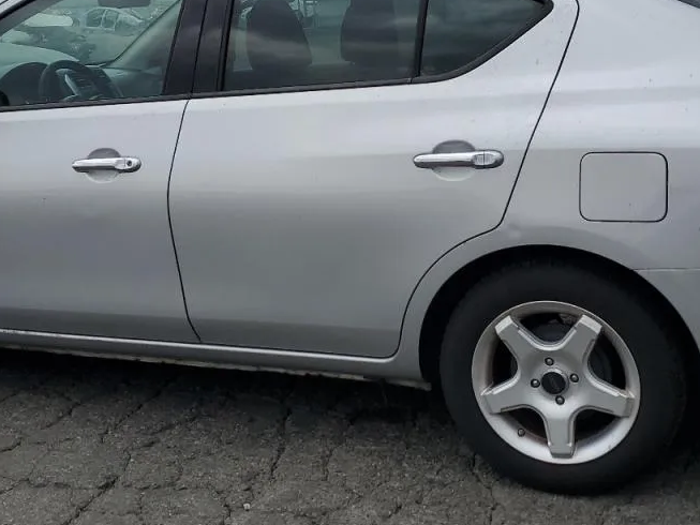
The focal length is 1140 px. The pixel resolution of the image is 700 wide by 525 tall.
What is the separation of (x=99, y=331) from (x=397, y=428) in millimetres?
1051

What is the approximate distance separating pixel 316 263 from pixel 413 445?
2.45 ft

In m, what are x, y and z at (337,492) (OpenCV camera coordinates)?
(-0.04, 0.68, 3.40)

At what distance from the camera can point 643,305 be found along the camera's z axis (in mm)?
3025

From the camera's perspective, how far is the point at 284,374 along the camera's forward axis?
4311 millimetres

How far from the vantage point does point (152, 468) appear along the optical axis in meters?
3.61

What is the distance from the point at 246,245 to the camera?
344 cm

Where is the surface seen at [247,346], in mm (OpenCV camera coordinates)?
(-325, 265, 3591)

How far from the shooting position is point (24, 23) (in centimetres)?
389

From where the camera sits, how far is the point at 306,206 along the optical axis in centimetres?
332

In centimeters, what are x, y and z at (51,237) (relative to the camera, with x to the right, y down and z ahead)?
(-98, -8, 373)

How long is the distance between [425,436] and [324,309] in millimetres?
647

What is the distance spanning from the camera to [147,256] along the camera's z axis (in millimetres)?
3595

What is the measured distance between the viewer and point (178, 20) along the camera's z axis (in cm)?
363

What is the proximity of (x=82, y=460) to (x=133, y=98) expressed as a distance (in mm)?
1186

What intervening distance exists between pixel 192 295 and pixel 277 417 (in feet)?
2.08

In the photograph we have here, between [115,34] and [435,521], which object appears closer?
[435,521]

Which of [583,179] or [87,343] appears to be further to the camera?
[87,343]

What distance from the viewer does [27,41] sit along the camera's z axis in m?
3.90

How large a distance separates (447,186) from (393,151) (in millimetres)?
189
